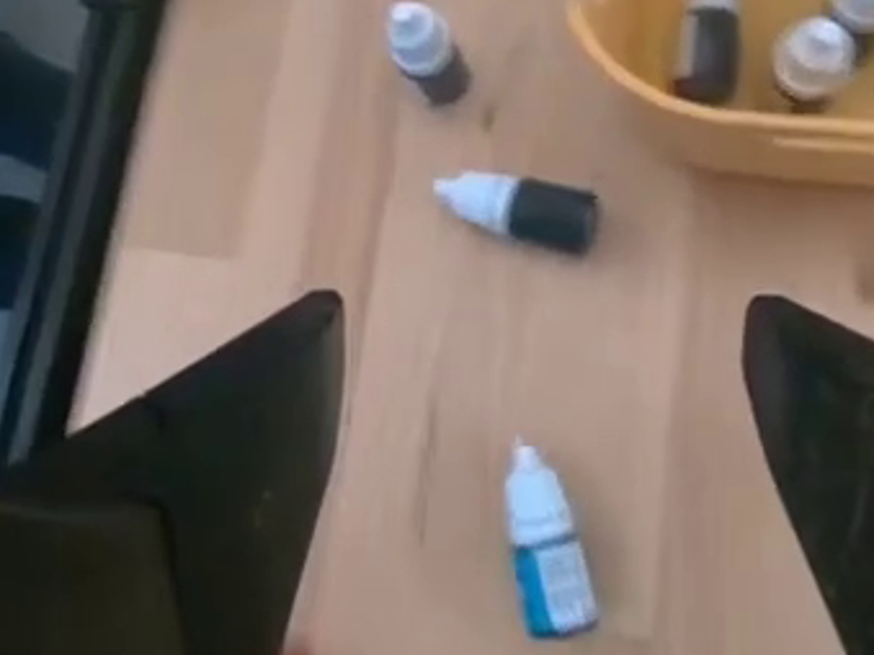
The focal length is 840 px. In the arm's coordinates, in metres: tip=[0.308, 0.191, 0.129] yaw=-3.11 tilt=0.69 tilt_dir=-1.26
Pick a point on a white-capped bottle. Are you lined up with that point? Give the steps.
White-capped bottle: pixel (553, 568)
Spot straight below the gripper: (618, 415)
Offset right in the image ≈ -0.017 m
Offset up in the image ≈ -0.038 m
Image right, in the arm's axes = (cos(yaw), sin(yaw)) = (cos(-3.11), sin(-3.11)) = (-1.000, -0.032)
Image up, in the arm's axes = (-sin(yaw), cos(yaw)) = (0.032, -1.000)
Move = offset right · image right + offset up · image up = -0.017 · (-1.000, -0.032) + (-0.038) · (0.032, -1.000) = (0.016, 0.039) m
Target = tip + move = (0.308, 0.191) + (0.016, 0.039) = (0.324, 0.230) m
Distance to move = √(0.016² + 0.039²) = 0.042 m
Lined up (within 0.02 m)? 0.042 ≥ 0.02, so no
